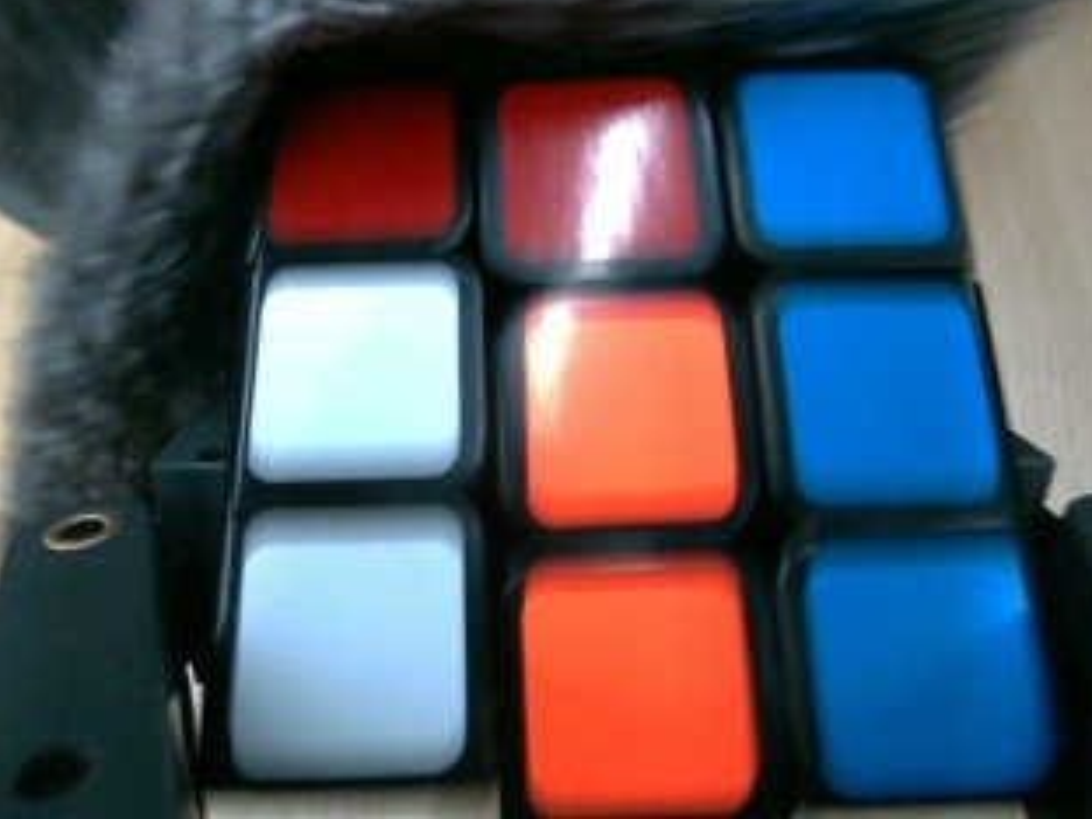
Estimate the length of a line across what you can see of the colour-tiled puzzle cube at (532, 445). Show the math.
Real size ≈ 7.1 cm
Edge pixels: (237, 452), (1007, 436)
Size in the image = √((1007 − 237)² + (452 − 436)²) = 770 px
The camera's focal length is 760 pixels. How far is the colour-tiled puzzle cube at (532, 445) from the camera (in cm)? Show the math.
Depth = focal length × real size / size in the image = 760 × 7.1 / 770 = 7.0 cm
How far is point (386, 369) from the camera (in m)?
0.072
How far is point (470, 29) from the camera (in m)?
0.081
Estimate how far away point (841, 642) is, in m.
0.065
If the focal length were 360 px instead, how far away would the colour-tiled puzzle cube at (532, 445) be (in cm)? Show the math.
Depth = focal length × real size / size in the image = 360 × 7.1 / 770 = 3.3 cm
